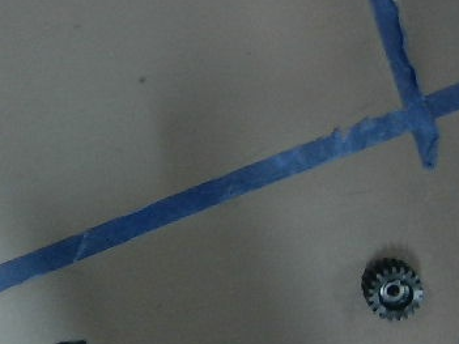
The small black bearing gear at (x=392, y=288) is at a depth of 24 cm.
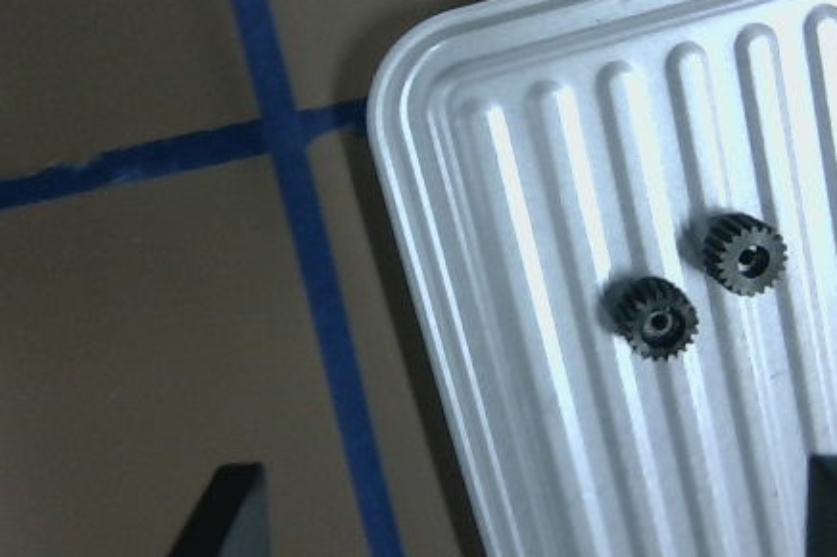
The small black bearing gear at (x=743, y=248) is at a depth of 25 cm.
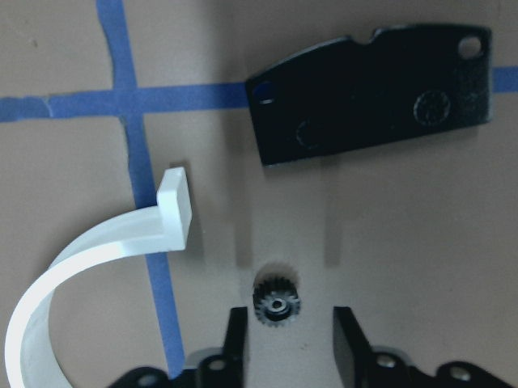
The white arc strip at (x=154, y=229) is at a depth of 15 cm.
